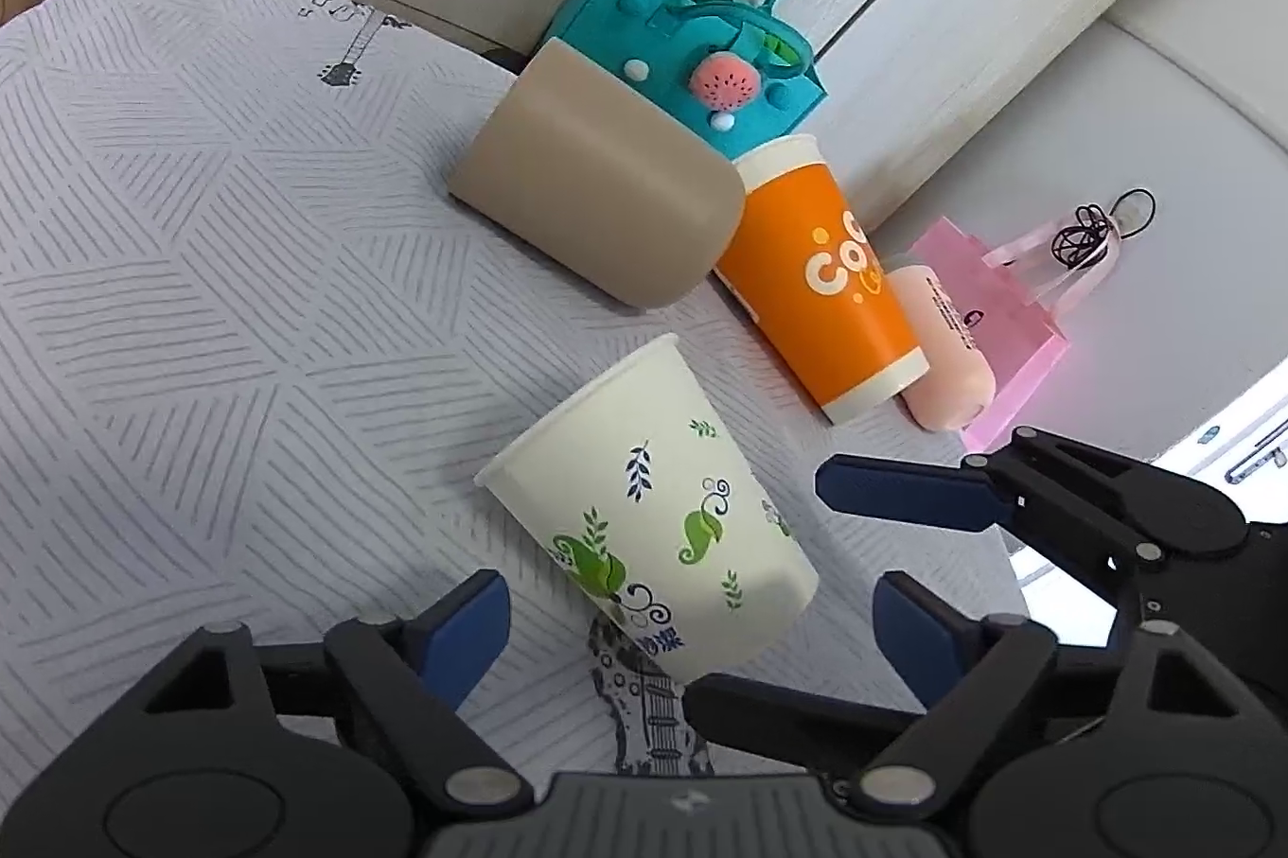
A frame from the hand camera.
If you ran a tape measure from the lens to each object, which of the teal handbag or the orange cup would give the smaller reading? the orange cup
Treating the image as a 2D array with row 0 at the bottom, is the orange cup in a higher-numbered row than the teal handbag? no
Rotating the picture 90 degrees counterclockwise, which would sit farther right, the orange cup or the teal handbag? the orange cup
